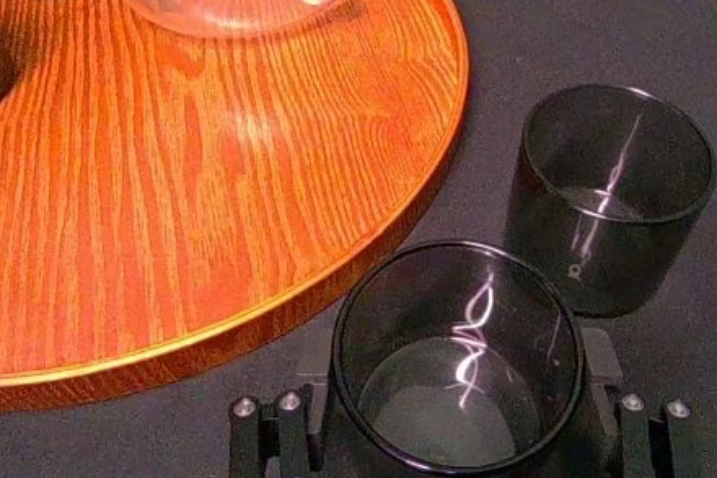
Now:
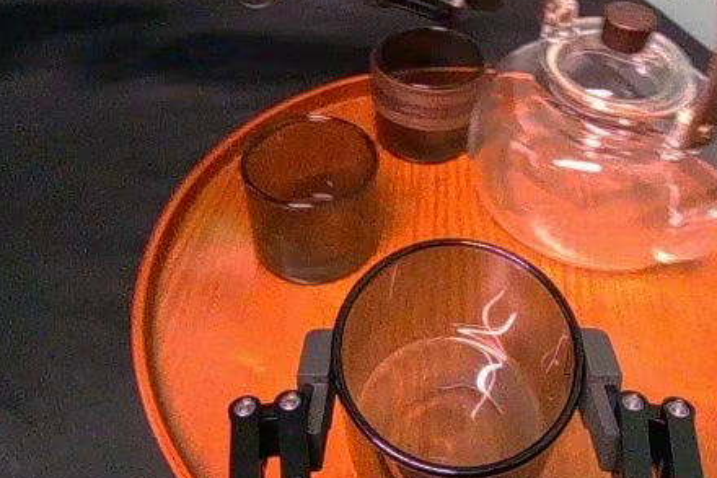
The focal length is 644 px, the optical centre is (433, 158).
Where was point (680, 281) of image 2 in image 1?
[345, 26]
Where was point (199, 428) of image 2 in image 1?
out of view
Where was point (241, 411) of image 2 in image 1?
on the gripper
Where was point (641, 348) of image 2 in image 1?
[313, 89]
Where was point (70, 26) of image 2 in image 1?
out of view
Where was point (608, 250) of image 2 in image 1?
[259, 8]
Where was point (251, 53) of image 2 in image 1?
out of view
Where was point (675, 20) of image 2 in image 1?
out of view
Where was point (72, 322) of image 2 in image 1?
out of view
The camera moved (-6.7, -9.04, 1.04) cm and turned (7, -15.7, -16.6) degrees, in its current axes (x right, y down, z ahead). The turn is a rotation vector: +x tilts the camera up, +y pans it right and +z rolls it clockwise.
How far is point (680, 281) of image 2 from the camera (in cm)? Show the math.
Same point in image 1: (345, 26)
Lens distortion: small
Without the rotation = (345, 26) rotated by (-7, 15.7, 16.6) degrees = (550, 111)
Parallax in y = 111 - 281 = -170 px
Pixels from centre = 111 - 158 = -47 px
Depth = (focal length * move down - pixels from centre * move ahead) / parallax = (644 * (-9.04) - (-47) * 1.04) / (-170) = (-5821.76 - (-48.88)) / (-170) = -5772.88 / (-170) = 34.0 cm
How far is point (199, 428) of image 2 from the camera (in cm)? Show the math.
Same point in image 1: out of view, so can't triangulate
Depth by eye ~ 27.0 cm
